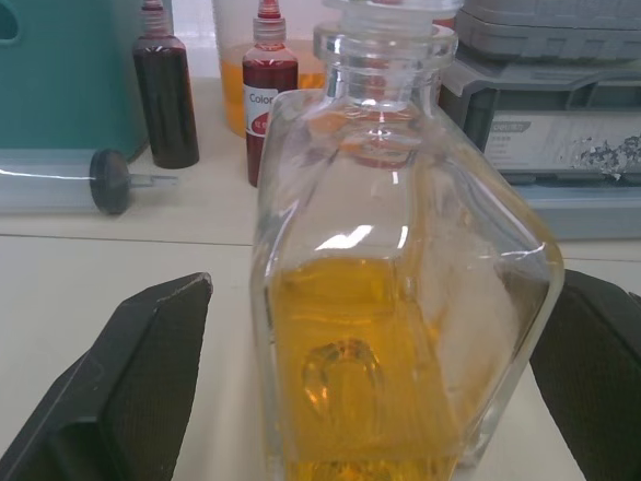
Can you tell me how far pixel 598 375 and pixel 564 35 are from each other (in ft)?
0.926

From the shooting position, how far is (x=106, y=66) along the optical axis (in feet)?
0.995

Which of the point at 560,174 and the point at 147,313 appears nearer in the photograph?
the point at 147,313

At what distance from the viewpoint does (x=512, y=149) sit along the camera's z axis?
0.265m

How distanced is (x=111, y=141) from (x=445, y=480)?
326 millimetres

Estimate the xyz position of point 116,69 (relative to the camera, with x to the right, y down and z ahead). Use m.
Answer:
(-0.149, -0.125, 0.312)

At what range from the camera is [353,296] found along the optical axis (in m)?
0.084

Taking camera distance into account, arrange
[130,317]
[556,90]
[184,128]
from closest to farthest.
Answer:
[130,317] < [556,90] < [184,128]

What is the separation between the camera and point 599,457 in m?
0.069

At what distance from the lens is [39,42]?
0.899 ft

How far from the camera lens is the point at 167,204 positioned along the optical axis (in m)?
0.305

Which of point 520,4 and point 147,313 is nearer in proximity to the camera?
point 147,313

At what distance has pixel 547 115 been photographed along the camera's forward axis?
0.840 feet

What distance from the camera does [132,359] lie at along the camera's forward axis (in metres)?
0.063

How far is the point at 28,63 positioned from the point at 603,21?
373mm

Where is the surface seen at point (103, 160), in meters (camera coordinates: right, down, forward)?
(-0.137, -0.051, 0.270)

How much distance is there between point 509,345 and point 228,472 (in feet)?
0.362

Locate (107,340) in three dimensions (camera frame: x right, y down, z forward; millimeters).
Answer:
(-33, 15, 66)

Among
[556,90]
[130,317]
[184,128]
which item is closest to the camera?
[130,317]

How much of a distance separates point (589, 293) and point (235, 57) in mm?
365

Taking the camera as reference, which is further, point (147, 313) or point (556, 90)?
point (556, 90)

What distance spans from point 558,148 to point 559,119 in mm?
18

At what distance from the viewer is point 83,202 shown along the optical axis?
10.96 inches
